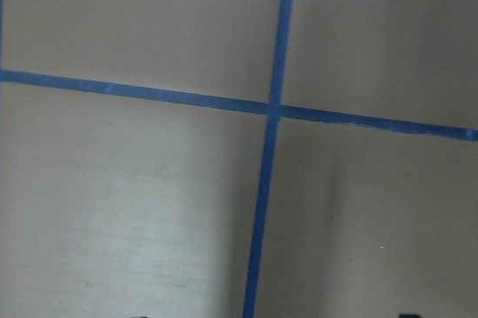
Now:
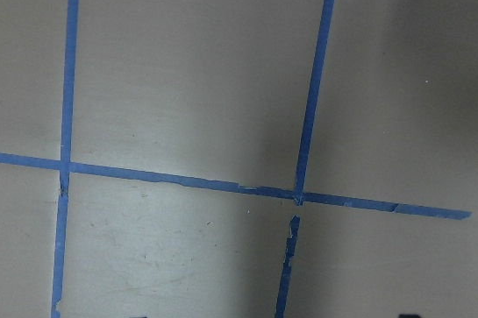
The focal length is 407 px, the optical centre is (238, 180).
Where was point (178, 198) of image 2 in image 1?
out of view
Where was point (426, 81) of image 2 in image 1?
[382, 246]
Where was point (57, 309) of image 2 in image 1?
out of view
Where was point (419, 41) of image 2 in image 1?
[372, 203]
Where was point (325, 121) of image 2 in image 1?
[269, 288]
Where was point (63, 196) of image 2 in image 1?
out of view
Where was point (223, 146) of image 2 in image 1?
[156, 315]
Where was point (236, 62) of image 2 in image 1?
[167, 227]
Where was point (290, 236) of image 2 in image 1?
out of view
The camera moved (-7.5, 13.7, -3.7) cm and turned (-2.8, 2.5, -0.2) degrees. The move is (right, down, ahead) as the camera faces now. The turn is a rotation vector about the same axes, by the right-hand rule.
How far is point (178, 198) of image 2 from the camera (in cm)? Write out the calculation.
Match in image 1: out of view, so can't triangulate
Depth ≈ 41.1 cm
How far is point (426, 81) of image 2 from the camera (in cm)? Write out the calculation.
Match in image 1: (382, 246)
Lens distortion: small
With the camera's turn undone = (382, 246) rotated by (2.8, -2.5, 0.2) degrees = (361, 225)
Disparity in y = 225 - 81 = 144 px
Pixels from centre = 225 - 180 = 45 px
Depth = (focal length · move down - pixels from centre · move ahead) / disparity = (407 · 13.7 - 45 · (-3.7)) / 144 = (5575.9 - (-166.5)) / 144 = 5742.4 / 144 = 39.9 cm
